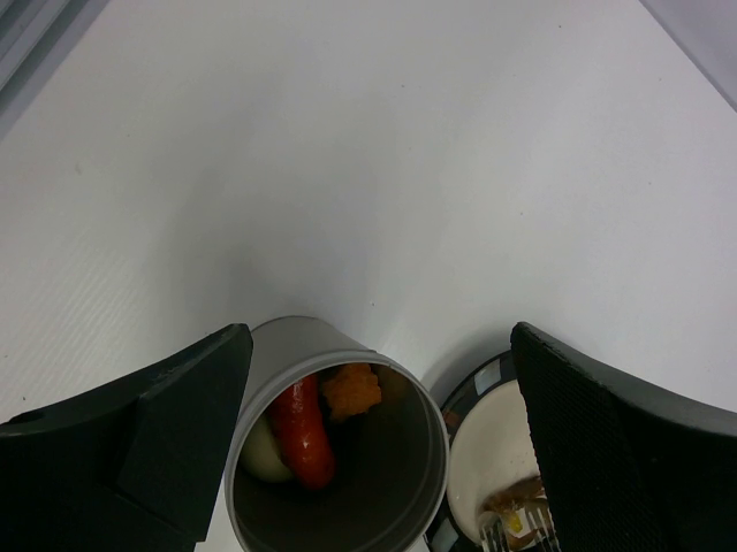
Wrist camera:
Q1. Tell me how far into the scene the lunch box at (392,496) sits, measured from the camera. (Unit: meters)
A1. 0.245 meters

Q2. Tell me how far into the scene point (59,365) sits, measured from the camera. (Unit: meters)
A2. 0.294 meters

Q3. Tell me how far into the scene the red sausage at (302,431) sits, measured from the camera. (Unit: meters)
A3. 0.250 meters

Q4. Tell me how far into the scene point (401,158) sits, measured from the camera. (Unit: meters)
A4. 0.366 meters

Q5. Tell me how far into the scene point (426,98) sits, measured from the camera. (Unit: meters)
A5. 0.372 meters

